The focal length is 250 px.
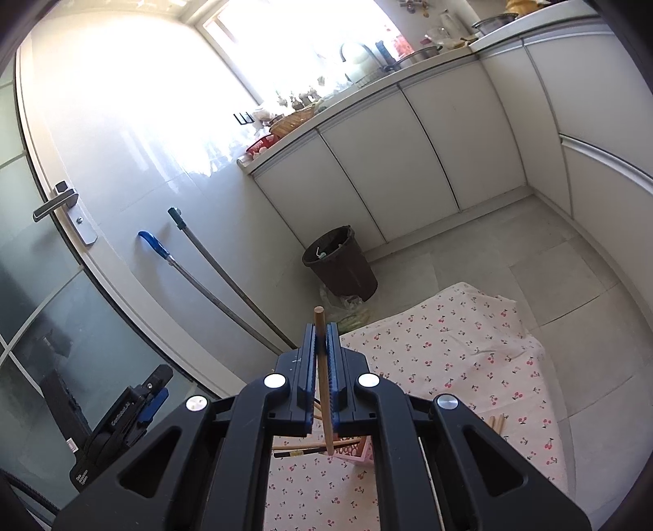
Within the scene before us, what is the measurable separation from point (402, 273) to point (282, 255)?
56.0 cm

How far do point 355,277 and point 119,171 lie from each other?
0.983 m

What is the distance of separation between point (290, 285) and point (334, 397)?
1.056m

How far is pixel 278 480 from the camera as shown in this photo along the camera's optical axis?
366mm

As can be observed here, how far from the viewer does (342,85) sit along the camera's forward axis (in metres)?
1.264

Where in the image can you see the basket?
(359, 451)

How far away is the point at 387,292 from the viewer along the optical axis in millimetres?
1086

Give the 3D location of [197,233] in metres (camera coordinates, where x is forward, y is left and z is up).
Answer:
(0.776, 0.424, 0.125)

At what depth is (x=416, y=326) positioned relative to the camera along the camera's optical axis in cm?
50.5

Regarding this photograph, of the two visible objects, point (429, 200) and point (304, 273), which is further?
point (304, 273)

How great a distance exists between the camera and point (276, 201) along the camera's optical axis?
1.208m

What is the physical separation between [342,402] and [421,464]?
1.39 inches

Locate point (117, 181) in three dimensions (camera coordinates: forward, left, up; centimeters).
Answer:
(53.5, 61.5, 26.6)

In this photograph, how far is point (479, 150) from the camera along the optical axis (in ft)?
2.766

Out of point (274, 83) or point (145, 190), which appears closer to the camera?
point (145, 190)

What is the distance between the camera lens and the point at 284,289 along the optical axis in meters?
1.075

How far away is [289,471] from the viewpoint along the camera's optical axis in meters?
0.378

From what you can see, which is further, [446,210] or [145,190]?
[446,210]
